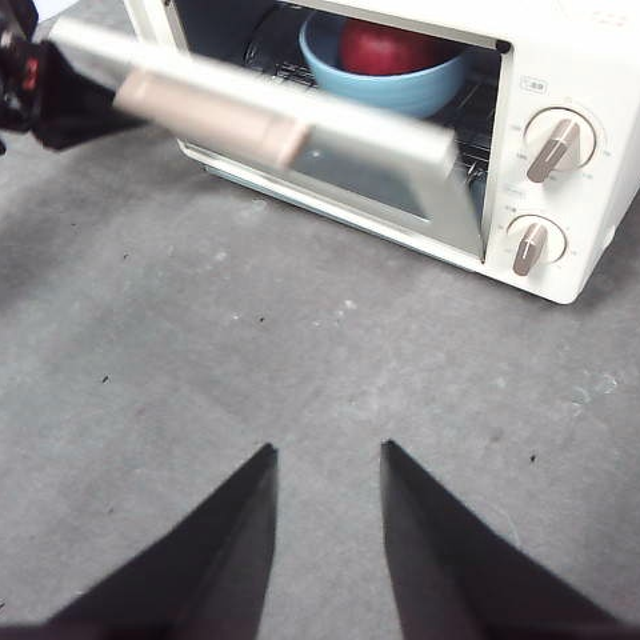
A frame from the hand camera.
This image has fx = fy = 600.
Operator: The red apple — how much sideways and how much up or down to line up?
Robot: Move 1.5 inches to the right and 3.7 inches up.
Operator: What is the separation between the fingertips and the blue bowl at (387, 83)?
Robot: My estimate: 12.1 inches.
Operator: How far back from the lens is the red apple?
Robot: Roughly 14.9 inches from the viewpoint.
